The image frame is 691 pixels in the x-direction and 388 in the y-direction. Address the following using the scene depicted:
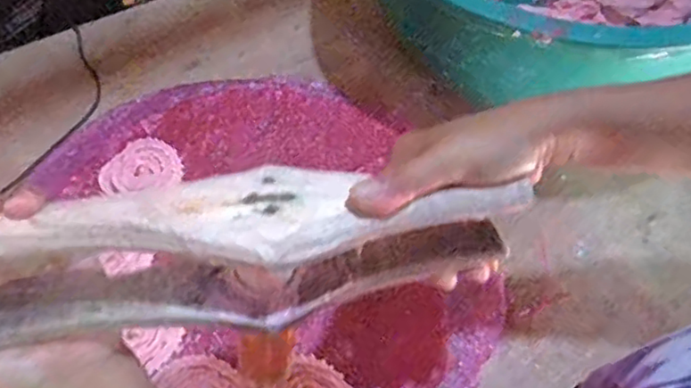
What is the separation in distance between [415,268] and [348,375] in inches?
6.03

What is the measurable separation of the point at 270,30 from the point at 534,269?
1.312ft

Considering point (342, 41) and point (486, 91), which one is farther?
point (342, 41)

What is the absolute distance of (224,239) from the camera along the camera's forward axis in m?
0.314

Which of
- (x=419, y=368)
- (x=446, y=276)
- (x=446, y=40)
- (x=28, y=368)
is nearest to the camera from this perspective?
(x=28, y=368)

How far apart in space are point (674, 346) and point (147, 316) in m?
0.276

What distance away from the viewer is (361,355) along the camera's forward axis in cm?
51.2

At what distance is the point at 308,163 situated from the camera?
62.0 centimetres

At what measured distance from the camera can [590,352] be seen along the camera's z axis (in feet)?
1.762

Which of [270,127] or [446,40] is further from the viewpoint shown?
[270,127]

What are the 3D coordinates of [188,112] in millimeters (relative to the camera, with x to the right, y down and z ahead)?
(-158, -85, 645)

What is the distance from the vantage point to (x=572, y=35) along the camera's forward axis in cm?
47.7

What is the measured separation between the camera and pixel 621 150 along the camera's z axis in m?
0.378

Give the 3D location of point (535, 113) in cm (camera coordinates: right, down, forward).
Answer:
(11.4, -4.8, 36.8)

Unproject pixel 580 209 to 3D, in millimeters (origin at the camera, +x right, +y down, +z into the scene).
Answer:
(231, 13, 613)

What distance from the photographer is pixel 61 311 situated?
343 millimetres

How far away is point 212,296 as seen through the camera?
0.356m

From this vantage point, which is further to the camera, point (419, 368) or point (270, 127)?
point (270, 127)

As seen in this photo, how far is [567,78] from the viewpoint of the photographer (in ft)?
1.721

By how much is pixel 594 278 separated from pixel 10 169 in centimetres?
56.3

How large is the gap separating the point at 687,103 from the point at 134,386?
0.360 m

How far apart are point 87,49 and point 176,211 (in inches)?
19.22

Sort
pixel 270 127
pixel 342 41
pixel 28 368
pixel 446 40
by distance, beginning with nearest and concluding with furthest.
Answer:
pixel 28 368 → pixel 446 40 → pixel 270 127 → pixel 342 41
